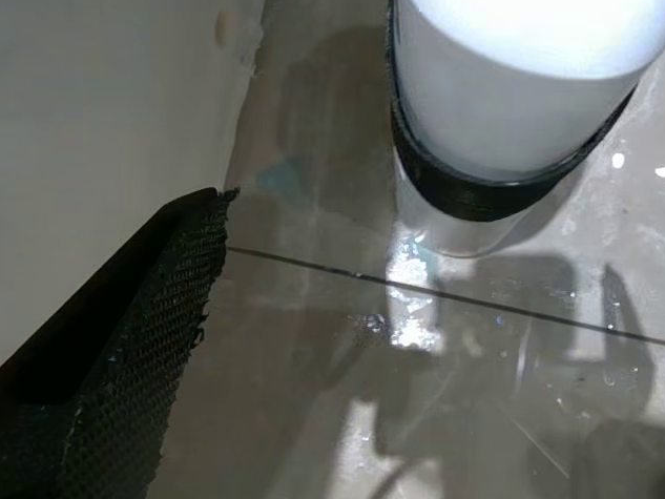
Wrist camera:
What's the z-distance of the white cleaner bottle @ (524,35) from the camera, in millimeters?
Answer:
100 mm
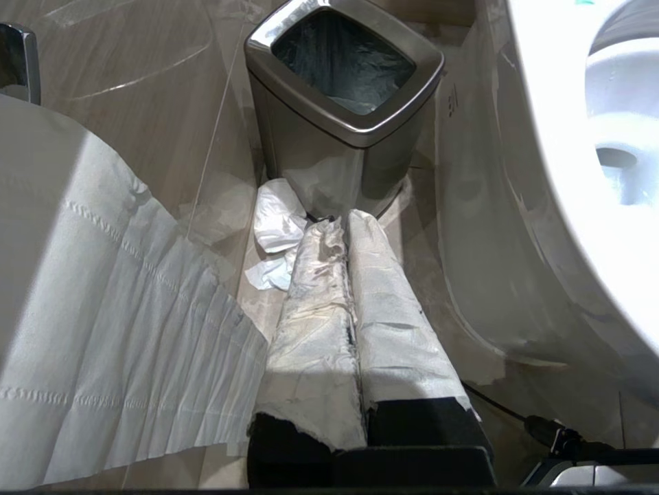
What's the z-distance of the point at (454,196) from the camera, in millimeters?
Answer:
730 mm
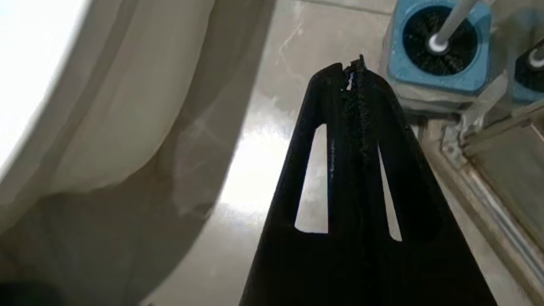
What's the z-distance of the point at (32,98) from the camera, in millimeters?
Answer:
292 mm
